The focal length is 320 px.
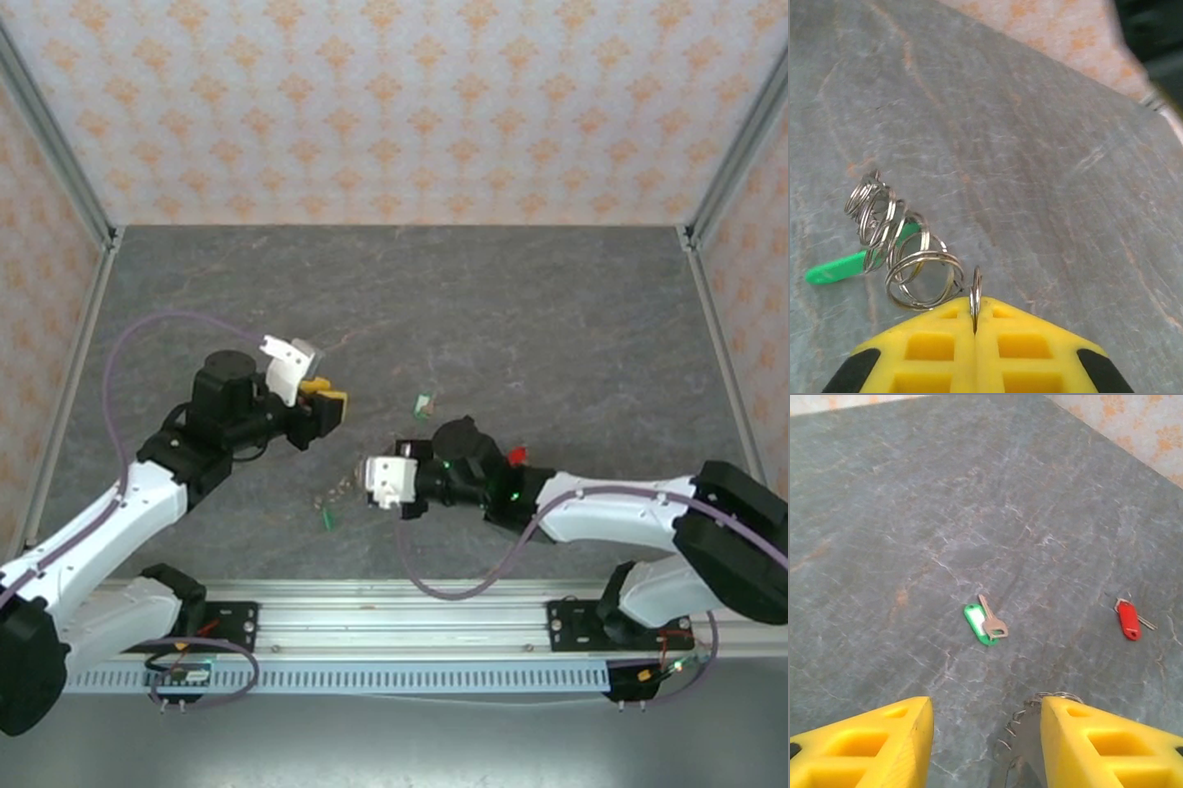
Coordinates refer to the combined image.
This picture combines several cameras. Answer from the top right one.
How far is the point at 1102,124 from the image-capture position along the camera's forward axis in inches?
20.69

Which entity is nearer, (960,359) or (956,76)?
(960,359)

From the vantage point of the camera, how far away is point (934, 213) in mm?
262

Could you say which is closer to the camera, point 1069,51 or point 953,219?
point 953,219

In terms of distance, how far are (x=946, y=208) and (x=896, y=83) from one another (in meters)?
0.150

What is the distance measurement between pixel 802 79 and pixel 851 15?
0.132 m

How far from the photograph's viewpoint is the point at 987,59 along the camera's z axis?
45.1 centimetres

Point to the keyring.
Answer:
(918,261)

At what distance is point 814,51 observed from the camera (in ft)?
0.959

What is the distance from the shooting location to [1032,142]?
393 mm

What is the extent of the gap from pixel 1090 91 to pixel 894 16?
359 millimetres

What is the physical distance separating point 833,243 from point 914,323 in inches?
6.23

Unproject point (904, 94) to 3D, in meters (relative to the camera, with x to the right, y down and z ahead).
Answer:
(-0.084, -0.104, 0.323)

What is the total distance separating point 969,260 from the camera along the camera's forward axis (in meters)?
0.254

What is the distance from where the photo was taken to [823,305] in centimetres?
18.6

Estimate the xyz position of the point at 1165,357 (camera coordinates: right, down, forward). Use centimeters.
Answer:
(16.9, 15.2, 30.6)

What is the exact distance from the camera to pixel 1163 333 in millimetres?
323
